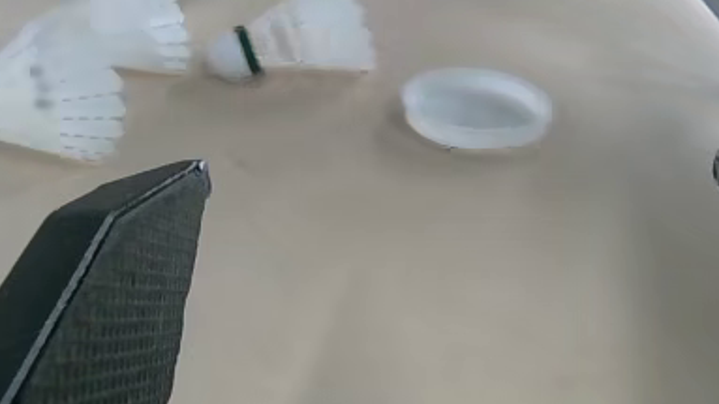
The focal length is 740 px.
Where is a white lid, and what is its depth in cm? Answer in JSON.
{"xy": [460, 108], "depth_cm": 34.6}
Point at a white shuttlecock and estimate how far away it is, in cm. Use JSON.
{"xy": [314, 32], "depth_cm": 36.6}
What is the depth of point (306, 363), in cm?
20.1
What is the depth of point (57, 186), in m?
0.27
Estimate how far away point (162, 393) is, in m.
0.08
